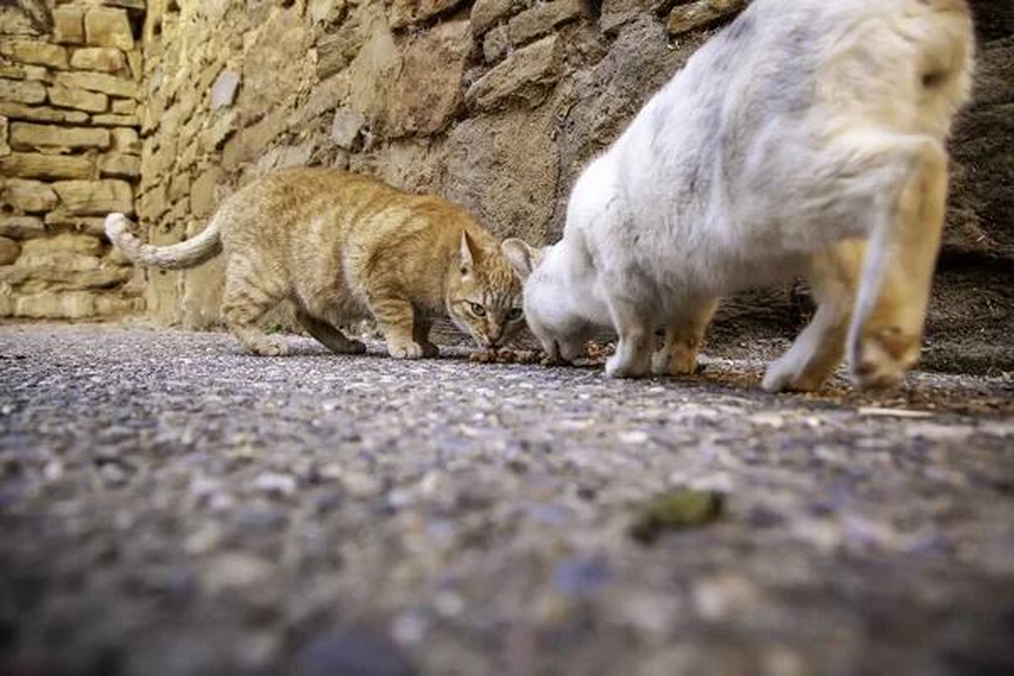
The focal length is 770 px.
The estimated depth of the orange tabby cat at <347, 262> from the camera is eighty-two centimetres.
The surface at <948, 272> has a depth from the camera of sixty-two centimetres.
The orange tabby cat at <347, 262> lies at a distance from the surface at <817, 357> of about fifty-one centimetres.
